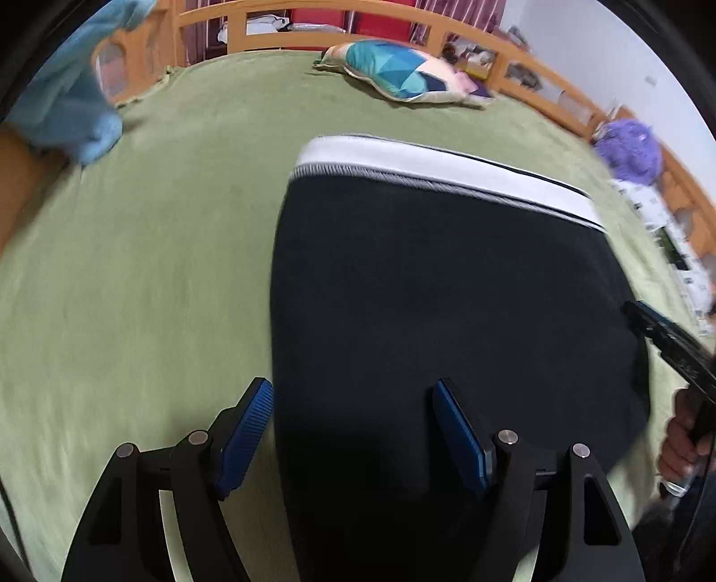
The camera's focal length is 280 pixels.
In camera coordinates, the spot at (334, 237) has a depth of 15 centimeters.
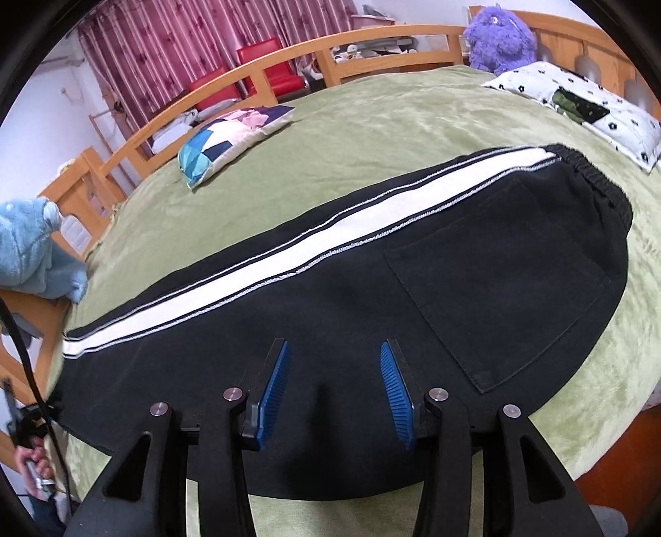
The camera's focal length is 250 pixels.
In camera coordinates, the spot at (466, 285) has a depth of 18 centimeters.
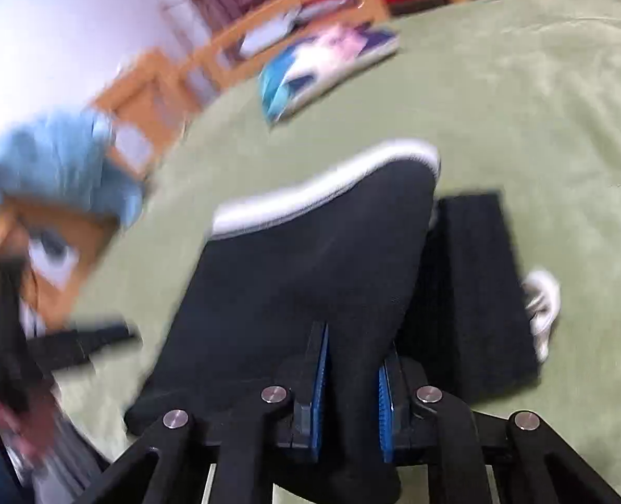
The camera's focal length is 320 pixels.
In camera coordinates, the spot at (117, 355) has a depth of 45 centimeters.
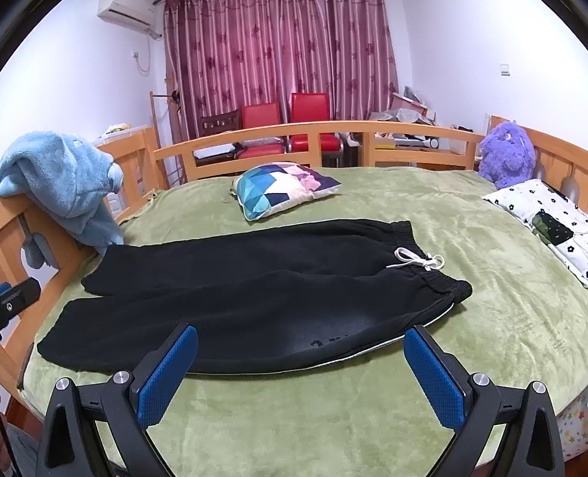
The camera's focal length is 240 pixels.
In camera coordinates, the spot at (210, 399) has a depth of 28 centimeters.
